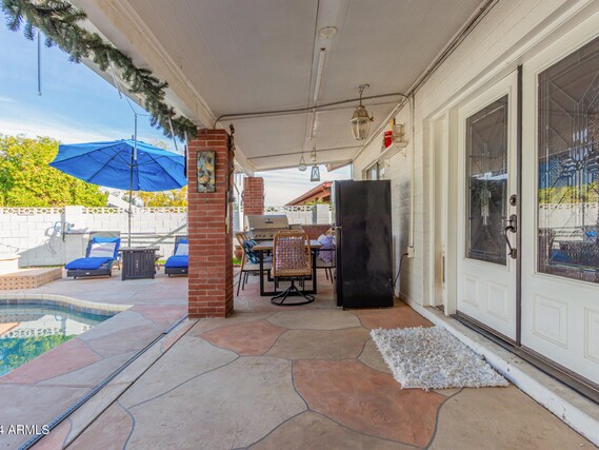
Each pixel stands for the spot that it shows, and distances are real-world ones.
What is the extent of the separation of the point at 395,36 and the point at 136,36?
197 cm

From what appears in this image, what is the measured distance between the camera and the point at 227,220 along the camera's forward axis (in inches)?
149

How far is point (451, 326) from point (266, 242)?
3.33m

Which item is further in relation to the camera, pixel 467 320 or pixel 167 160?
pixel 167 160

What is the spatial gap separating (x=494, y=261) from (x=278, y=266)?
8.63 feet

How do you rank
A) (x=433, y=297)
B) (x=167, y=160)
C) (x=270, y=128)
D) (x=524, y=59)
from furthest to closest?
(x=167, y=160) > (x=270, y=128) > (x=433, y=297) > (x=524, y=59)

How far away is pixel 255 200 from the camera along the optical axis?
27.8 ft

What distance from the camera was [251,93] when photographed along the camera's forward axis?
337 cm

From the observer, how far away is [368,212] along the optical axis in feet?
13.0

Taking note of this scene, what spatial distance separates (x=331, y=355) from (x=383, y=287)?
1.63m

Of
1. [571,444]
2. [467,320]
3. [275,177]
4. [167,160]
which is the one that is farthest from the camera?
[275,177]

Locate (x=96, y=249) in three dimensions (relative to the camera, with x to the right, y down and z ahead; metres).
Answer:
(-4.61, 0.55, 7.04)

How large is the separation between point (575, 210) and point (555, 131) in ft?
1.77

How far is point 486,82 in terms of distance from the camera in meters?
2.48

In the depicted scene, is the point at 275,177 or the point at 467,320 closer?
the point at 467,320

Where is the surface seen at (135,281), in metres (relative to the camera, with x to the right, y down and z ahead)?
(-3.29, 1.14, 6.20)

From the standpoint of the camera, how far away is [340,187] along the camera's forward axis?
157 inches

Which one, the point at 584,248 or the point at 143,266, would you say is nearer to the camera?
the point at 584,248

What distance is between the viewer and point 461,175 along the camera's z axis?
9.90 ft

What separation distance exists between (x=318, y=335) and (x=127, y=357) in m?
1.74

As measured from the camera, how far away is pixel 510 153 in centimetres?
230

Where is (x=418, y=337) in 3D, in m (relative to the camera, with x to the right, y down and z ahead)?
(1.13, 1.06, 2.80)

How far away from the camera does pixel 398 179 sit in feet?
14.8
